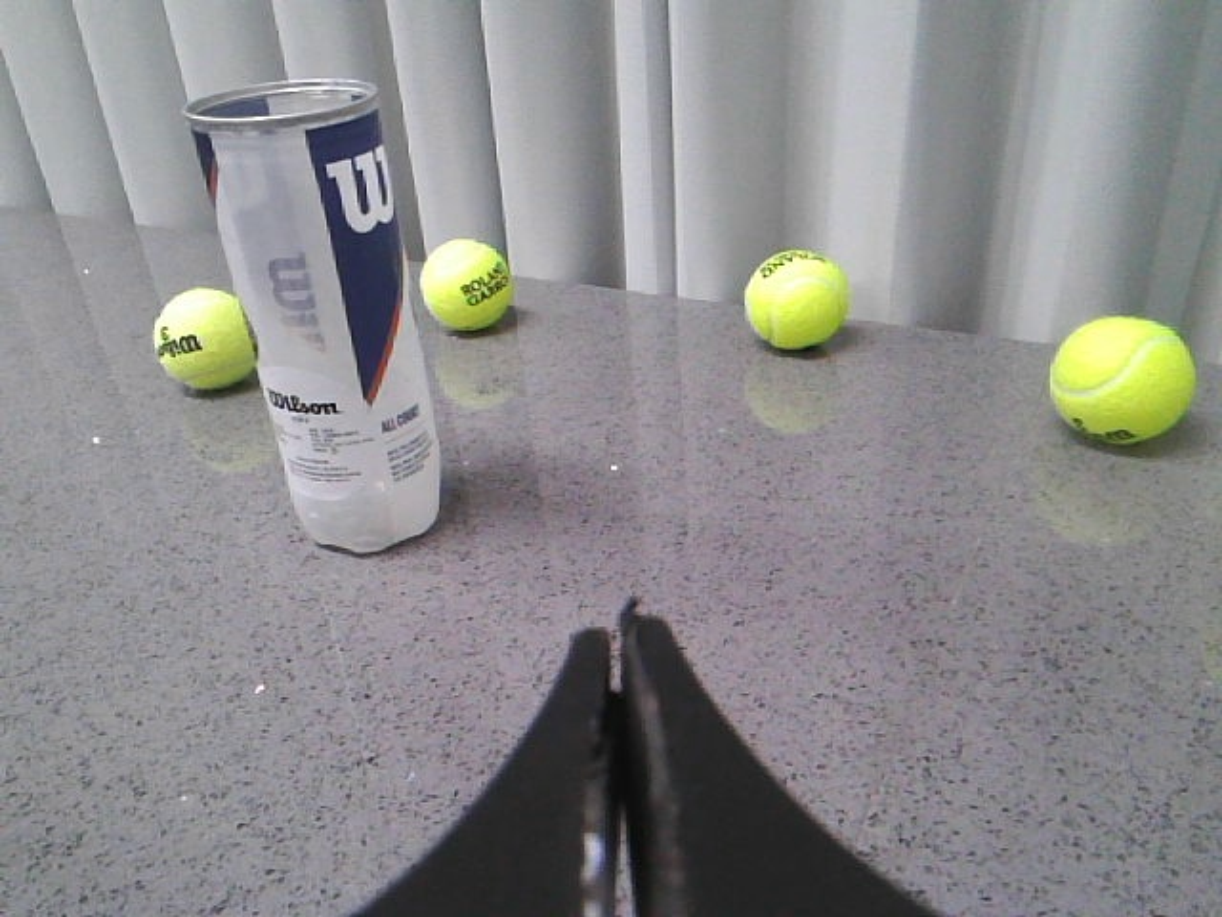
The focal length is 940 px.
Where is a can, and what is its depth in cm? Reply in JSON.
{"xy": [294, 163], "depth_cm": 34.7}
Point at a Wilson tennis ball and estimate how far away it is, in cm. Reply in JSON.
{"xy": [1121, 377], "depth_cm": 48.0}
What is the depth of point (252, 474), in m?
0.534
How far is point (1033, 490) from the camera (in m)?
0.476
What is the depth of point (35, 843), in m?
0.317
